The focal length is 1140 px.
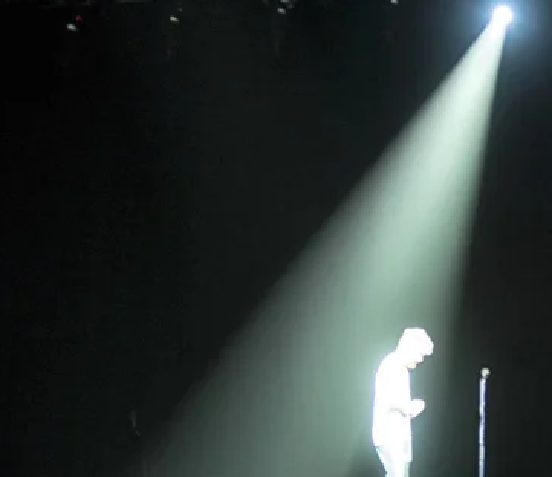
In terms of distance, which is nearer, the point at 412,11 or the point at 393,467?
the point at 393,467

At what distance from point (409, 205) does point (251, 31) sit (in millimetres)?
1975

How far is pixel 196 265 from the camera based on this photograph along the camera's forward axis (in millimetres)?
9394

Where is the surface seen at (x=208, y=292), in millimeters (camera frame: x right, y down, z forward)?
(-552, 446, 9373)

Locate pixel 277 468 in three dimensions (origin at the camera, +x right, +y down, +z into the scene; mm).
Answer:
(11, 1850, 9097)

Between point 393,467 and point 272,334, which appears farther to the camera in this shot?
point 272,334

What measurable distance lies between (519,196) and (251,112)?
2.33m

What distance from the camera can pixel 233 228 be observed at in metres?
9.47

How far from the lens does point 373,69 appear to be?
30.9 feet

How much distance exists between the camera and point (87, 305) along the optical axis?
9182mm

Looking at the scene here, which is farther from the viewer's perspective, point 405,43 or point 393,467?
point 405,43

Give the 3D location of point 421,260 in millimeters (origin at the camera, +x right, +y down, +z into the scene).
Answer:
(1194, 181, 9298)

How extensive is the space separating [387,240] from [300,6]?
6.83 ft

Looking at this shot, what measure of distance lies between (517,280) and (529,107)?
1508mm

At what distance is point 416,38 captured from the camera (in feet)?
30.6

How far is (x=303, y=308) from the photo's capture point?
938cm

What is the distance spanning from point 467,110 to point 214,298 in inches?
107

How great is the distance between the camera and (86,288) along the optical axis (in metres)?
9.19

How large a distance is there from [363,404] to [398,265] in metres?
1.22

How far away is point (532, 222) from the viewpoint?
9163 mm

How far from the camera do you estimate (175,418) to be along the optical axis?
30.2 ft
